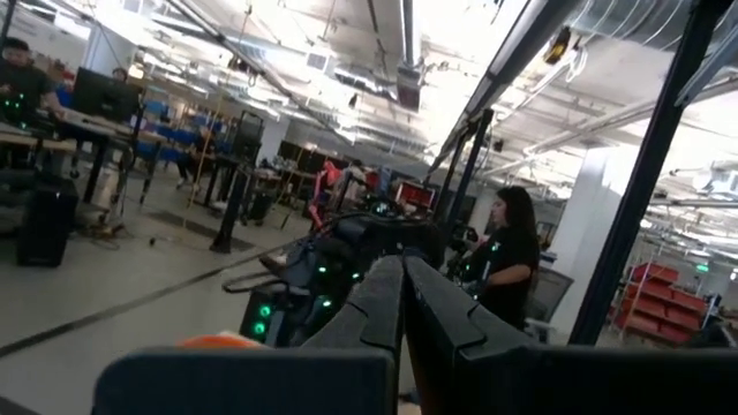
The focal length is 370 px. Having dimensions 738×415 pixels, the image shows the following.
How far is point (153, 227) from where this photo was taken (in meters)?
4.378

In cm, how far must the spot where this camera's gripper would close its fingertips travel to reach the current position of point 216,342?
69.0

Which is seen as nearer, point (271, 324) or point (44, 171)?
point (271, 324)

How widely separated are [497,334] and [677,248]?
6.460 m

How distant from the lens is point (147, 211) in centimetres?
493.8

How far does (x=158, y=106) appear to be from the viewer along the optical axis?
521.3 centimetres

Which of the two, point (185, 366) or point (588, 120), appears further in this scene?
point (588, 120)

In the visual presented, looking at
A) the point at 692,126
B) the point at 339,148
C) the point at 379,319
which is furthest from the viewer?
the point at 339,148

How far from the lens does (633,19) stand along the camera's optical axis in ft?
6.863

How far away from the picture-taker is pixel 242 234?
5241mm

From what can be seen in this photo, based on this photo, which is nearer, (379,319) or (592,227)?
(379,319)

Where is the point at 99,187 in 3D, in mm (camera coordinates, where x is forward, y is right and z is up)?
(4426, -3254, 279)

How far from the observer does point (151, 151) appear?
539.6cm

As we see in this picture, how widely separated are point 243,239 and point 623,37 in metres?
4.520

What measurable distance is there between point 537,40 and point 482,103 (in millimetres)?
1060

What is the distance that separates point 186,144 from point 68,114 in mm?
1840

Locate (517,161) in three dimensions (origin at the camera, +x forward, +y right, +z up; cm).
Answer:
(540.4, 211.4, 70.6)

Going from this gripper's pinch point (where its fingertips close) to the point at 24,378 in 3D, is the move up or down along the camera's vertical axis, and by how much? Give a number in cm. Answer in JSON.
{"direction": "down", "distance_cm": 75.8}

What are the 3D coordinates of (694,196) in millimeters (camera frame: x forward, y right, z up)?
(4840, 4241, 185)

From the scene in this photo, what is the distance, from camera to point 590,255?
14.299 feet

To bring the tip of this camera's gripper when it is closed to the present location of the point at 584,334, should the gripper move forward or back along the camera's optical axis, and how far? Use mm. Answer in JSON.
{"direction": "forward", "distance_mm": 603}

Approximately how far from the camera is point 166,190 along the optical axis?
6.008 meters

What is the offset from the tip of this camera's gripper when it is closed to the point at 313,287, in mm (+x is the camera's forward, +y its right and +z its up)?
(462, -99, -99)

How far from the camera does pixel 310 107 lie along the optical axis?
225.73 inches

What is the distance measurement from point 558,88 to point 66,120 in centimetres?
492.2

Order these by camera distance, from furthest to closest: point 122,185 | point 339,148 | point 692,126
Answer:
point 339,148 > point 122,185 > point 692,126

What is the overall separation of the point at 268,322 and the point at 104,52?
496.9 centimetres
